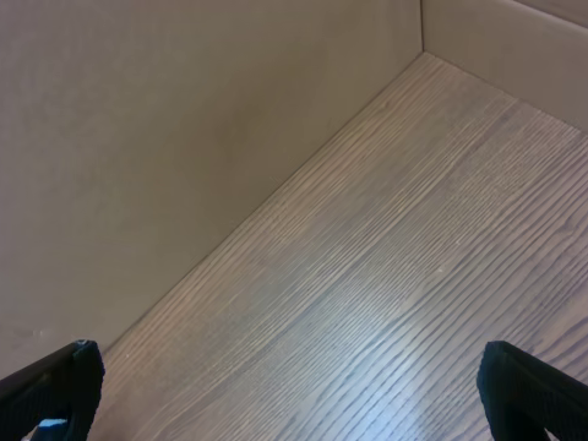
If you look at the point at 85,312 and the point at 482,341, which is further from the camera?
the point at 85,312

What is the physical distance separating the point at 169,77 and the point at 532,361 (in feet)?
1.240

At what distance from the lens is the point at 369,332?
0.485m

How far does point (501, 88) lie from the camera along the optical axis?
552 mm

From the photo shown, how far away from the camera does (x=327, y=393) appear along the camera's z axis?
473 millimetres

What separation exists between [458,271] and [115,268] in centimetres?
42.3

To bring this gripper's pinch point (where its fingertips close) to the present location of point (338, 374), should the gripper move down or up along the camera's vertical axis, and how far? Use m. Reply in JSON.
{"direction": "down", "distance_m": 0.150}

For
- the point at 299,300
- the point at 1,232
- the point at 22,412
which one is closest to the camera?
the point at 22,412

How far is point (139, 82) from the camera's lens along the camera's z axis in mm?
360

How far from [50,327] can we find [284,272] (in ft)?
1.001

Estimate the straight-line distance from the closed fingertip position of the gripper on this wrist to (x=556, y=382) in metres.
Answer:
0.055

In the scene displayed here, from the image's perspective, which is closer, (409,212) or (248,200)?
(409,212)

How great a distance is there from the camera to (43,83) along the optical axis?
310 millimetres

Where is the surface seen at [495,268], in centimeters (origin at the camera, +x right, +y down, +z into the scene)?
(23.6, 5.7, 47.0)

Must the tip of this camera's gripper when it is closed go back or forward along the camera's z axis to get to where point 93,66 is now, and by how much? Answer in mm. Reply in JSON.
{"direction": "forward", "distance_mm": 232}

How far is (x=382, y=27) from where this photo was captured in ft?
1.711

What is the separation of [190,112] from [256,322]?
0.935ft

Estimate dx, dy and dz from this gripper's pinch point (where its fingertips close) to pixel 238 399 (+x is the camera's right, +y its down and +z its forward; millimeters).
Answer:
(-69, 194, 409)

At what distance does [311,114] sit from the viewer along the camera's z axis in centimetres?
54.3

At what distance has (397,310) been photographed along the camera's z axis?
19.10 inches

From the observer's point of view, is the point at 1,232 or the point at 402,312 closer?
the point at 1,232

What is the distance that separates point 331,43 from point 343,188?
19.3 centimetres

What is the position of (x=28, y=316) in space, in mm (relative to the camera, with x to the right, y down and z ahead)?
(-310, 112, 453)

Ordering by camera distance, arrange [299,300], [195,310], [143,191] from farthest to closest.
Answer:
[195,310], [299,300], [143,191]

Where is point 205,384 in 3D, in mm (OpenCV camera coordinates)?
(-118, 218, 526)

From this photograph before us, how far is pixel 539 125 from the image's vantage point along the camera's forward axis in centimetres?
51.9

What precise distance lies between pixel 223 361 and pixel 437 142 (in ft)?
1.373
